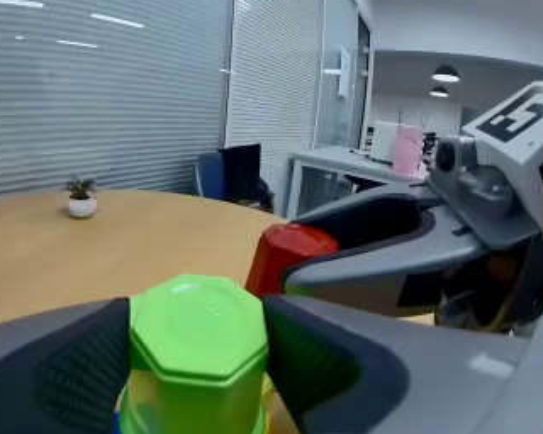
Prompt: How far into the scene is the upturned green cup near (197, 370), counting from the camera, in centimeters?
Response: 7.0

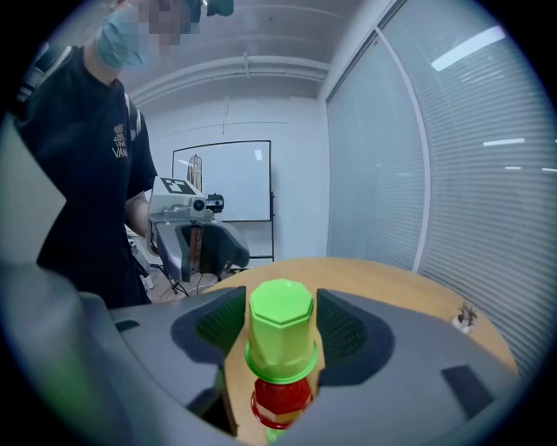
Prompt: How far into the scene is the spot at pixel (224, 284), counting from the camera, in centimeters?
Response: 44.5

